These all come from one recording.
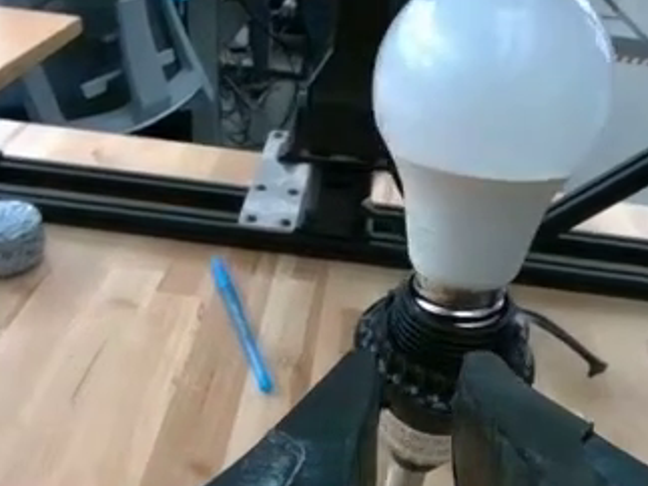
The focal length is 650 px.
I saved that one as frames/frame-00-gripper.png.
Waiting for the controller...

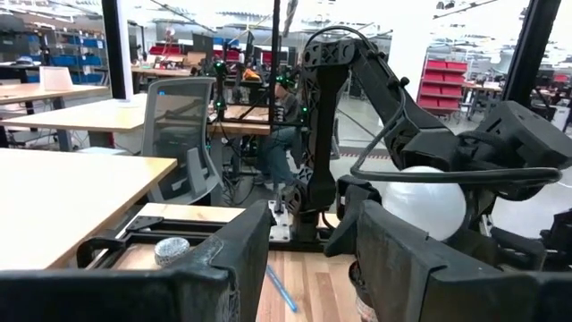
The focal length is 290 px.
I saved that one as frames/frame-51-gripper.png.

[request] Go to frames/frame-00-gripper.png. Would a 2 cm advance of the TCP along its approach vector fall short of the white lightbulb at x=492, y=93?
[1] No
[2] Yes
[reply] [2] Yes
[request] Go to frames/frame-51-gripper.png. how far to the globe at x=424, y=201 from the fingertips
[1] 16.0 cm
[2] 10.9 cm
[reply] [1] 16.0 cm
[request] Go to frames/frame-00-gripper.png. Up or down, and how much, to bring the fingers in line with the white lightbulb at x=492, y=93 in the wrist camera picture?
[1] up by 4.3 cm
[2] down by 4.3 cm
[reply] [1] up by 4.3 cm
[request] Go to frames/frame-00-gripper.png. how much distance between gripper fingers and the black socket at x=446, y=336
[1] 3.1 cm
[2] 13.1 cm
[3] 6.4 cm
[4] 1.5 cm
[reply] [3] 6.4 cm
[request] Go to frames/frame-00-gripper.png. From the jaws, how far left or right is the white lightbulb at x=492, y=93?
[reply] right by 1.8 cm
